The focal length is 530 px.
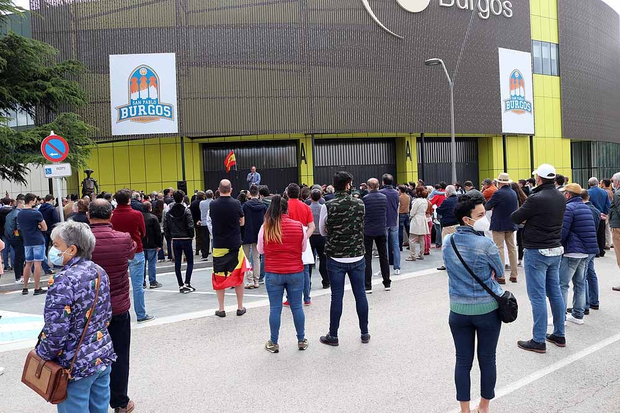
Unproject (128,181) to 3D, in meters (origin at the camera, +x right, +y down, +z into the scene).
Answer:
(-9.86, -1.35, 28.69)

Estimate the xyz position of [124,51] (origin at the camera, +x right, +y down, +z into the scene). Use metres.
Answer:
(-9.05, -7.61, 25.81)

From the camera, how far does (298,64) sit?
27.2 m

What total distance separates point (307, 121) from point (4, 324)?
67.0ft

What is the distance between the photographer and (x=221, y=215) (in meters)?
8.46

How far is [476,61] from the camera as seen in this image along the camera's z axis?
30.8 metres

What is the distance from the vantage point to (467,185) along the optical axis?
12.3 metres

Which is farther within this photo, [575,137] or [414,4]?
[575,137]

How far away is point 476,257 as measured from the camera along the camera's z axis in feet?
14.0

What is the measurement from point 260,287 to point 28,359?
7.48m

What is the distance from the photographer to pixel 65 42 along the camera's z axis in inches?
1029

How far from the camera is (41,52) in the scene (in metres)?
22.3

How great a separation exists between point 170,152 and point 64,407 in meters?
25.8

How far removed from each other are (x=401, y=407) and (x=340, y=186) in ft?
9.85

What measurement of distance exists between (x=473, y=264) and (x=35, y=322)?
7.49 metres

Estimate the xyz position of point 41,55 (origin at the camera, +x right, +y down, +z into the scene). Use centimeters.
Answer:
(-1161, -655, 2286)

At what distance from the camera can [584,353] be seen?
6098 millimetres

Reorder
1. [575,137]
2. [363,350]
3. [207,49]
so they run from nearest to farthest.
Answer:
1. [363,350]
2. [207,49]
3. [575,137]

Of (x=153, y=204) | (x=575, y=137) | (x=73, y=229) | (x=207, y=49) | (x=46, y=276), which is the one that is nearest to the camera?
(x=73, y=229)

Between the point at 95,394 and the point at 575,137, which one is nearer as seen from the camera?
the point at 95,394

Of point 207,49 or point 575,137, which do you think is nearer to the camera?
point 207,49

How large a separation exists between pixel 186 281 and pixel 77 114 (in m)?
18.0

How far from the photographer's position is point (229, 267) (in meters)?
8.37
